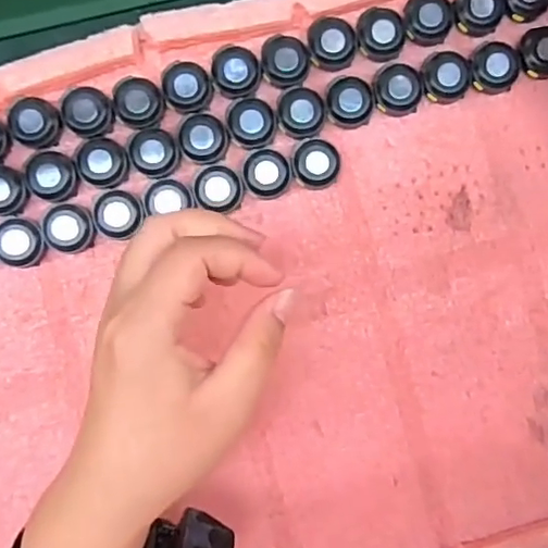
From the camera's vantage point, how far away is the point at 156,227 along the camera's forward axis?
0.259 meters

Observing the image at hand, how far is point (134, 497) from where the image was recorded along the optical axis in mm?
243

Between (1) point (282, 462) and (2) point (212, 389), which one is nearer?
(2) point (212, 389)

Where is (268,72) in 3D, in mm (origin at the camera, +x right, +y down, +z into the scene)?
(-3, -121, 368)

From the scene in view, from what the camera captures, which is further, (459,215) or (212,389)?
(459,215)

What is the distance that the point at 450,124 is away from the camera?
0.377 m

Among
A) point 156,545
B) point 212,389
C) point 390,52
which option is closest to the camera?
point 212,389

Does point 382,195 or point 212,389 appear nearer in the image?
point 212,389

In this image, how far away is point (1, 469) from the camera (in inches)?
14.80

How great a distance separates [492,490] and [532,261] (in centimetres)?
14.6

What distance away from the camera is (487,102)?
1.235 feet

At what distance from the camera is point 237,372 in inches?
9.58

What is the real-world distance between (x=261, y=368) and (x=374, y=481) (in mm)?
169

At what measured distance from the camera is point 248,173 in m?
0.366

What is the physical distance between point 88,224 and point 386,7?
22.3 centimetres

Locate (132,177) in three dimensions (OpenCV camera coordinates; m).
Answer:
(-0.086, -0.058, 0.378)

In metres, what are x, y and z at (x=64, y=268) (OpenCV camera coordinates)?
(-0.127, -0.003, 0.379)

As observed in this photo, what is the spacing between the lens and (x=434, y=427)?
373mm

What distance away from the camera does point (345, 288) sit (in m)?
0.376

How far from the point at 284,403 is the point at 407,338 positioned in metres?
0.086

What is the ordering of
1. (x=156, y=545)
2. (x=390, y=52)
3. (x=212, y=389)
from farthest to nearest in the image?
(x=390, y=52)
(x=156, y=545)
(x=212, y=389)

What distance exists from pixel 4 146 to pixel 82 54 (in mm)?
70

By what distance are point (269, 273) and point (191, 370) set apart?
0.051m
